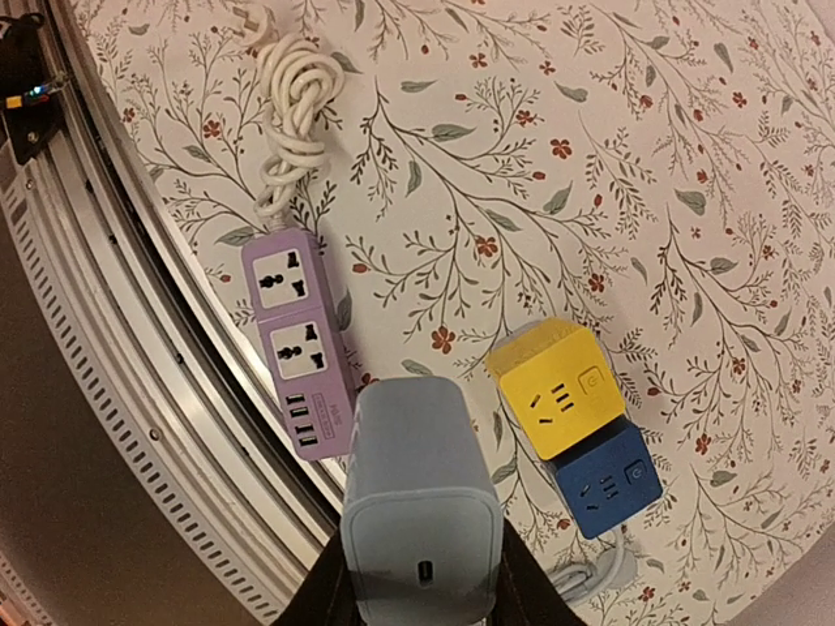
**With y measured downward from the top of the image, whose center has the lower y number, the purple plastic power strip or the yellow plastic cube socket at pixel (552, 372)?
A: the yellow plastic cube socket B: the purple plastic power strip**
B

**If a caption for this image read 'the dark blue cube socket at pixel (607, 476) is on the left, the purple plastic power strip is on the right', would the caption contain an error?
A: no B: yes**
B

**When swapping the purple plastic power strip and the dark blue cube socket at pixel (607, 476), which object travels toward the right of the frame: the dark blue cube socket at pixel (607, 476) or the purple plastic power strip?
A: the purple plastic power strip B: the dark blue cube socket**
A

